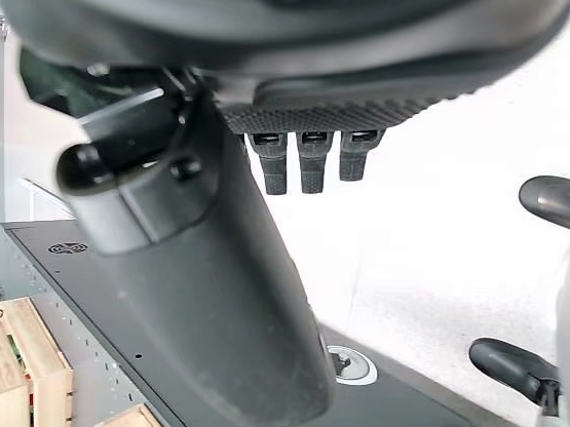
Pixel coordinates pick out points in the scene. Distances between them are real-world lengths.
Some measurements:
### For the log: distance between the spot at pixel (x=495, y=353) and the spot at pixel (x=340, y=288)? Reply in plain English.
roughly 28.6cm

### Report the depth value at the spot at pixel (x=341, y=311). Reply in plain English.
Depth: 68.3cm.

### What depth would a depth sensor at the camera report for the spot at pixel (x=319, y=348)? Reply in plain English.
About 6.9cm from the camera.

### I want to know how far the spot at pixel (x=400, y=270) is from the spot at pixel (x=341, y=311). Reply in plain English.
Somewhere around 16.4cm.

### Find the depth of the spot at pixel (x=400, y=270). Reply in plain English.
Somewhere near 60.4cm.

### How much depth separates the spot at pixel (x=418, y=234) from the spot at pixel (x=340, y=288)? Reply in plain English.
The spot at pixel (x=340, y=288) is 10.1cm farther back.

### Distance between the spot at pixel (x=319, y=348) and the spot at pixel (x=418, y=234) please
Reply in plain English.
Best guess: 56.4cm.

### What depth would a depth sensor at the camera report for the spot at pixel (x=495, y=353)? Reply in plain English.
About 50.8cm from the camera.

